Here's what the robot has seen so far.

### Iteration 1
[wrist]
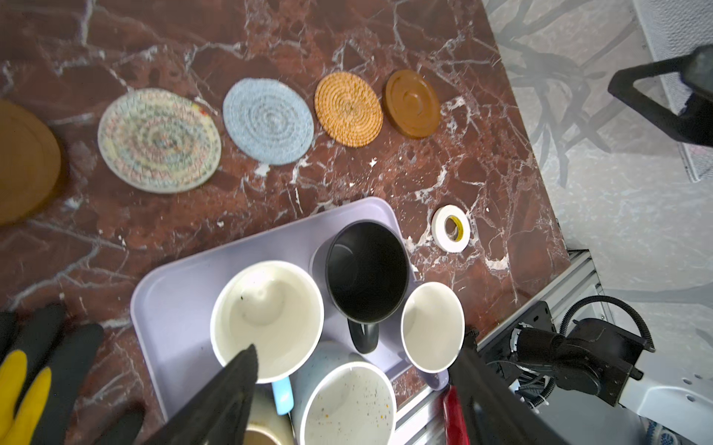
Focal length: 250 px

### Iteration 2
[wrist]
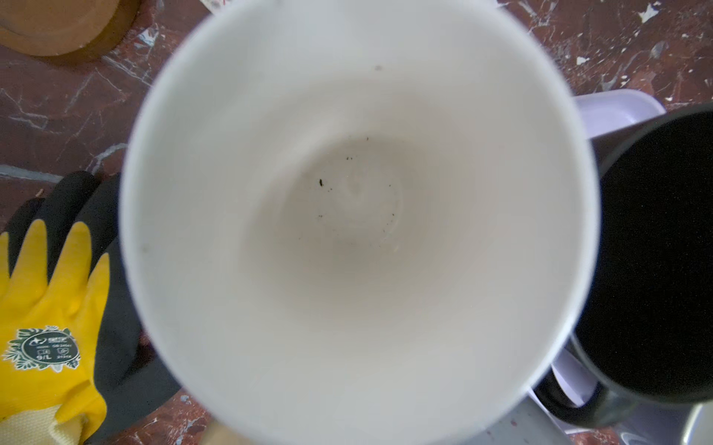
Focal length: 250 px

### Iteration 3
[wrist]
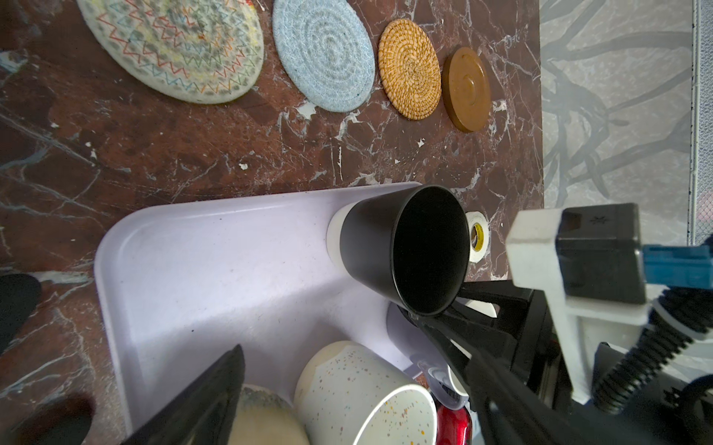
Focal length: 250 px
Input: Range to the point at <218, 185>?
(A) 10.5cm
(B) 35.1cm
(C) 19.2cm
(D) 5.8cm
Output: (C)
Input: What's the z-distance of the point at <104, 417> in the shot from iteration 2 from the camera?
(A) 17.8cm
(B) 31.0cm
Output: (A)
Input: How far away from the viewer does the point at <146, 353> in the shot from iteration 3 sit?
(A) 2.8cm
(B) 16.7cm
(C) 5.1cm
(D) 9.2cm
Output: (B)
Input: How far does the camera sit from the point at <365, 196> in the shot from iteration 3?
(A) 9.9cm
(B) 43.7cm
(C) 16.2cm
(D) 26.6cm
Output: (D)
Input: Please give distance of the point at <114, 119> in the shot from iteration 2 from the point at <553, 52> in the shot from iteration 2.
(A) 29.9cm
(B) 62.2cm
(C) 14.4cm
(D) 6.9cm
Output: (A)
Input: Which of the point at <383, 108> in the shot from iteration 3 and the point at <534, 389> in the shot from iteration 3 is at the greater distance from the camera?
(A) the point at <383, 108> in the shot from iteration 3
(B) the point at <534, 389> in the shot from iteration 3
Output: (A)
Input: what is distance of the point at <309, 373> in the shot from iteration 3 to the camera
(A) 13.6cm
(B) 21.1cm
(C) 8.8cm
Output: (B)
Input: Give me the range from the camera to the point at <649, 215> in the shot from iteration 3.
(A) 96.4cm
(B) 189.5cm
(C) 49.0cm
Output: (C)
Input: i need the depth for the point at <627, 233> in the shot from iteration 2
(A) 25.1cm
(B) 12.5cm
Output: (B)
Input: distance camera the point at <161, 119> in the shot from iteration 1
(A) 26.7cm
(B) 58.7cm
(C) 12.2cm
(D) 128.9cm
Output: (A)
